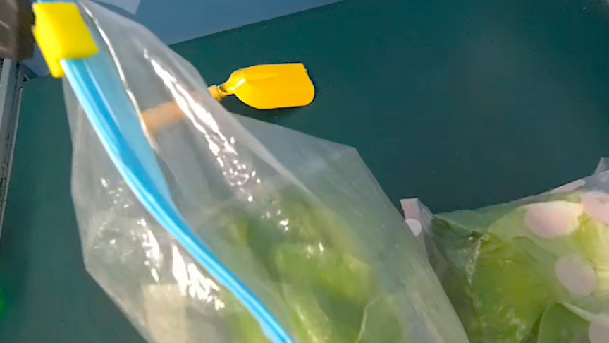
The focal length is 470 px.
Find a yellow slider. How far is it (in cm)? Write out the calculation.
Pixel: (63, 28)
Opposite edges: (46, 3), (74, 59)
Apparent size = sqrt((74 - 46)**2 + (59 - 3)**2) = 63 px
Physical size ~ 1.5 cm
Distance from the camera = focal length * physical size / apparent size = 470 * 1.5 / 63 = 11.2 cm
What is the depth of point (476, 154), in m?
0.480
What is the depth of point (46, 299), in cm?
42.9
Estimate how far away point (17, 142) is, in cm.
54.4
